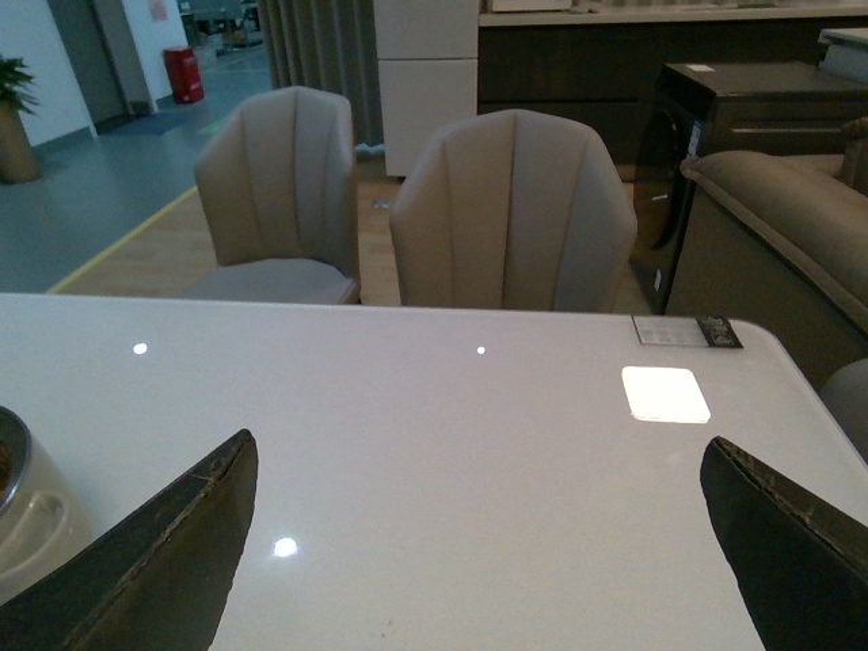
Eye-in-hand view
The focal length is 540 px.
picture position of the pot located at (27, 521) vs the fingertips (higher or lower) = lower
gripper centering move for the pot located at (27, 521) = 28.0 centimetres left / 21.9 centimetres down
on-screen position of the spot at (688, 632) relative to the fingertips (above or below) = below
